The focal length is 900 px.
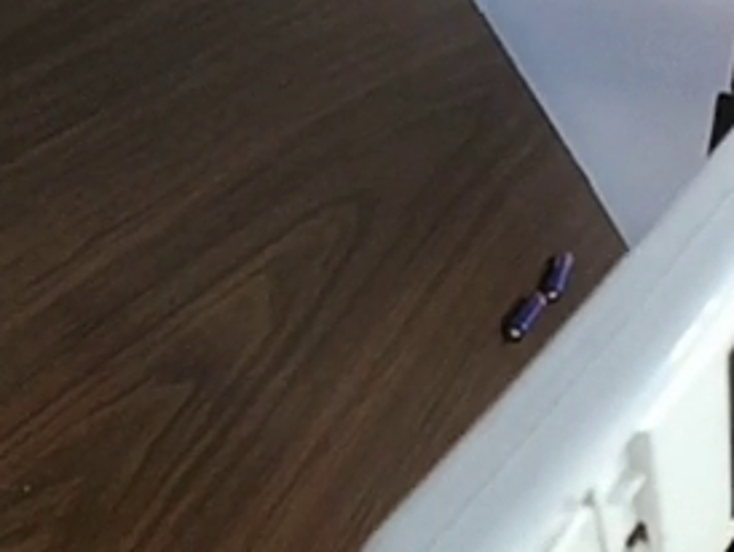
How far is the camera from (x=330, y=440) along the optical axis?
0.352 metres

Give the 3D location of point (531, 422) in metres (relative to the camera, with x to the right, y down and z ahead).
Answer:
(0.016, 0.014, 0.086)

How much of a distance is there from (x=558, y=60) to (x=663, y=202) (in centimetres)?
13.6

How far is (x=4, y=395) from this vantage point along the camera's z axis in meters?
0.258

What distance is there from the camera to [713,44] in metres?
0.598

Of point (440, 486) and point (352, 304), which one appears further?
point (352, 304)

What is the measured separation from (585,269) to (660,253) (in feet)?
1.605

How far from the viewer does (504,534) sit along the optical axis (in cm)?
7.9

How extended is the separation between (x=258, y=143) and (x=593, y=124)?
0.355m

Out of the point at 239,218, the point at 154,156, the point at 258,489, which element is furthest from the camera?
the point at 239,218

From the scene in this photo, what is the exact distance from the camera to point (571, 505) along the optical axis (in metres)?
0.081

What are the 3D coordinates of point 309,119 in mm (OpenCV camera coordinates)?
(-28, -74, 422)

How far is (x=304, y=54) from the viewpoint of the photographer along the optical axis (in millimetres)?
438

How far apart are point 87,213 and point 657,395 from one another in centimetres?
25.6

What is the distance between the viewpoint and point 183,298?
0.325 meters

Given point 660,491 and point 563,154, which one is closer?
point 660,491

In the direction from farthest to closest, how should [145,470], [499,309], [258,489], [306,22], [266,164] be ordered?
[499,309]
[306,22]
[266,164]
[258,489]
[145,470]

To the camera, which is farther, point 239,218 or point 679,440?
point 239,218

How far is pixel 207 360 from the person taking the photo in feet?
1.059

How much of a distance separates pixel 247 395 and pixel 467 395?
0.445 ft

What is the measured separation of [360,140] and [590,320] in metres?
0.358

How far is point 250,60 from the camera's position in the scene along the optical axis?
404 mm

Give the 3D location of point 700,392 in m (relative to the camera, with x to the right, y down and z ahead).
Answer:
(0.036, 0.013, 0.093)
